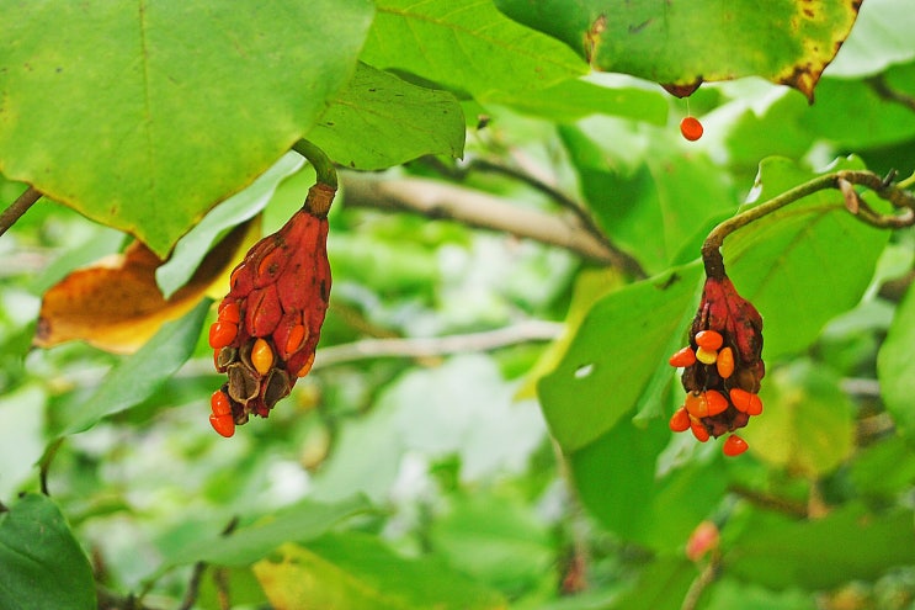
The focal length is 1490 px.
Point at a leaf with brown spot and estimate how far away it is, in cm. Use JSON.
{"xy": [127, 296], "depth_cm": 55.7}
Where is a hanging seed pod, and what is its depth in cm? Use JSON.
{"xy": [271, 317], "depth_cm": 42.7}
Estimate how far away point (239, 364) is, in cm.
42.5
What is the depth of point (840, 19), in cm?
40.0
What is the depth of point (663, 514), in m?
0.71
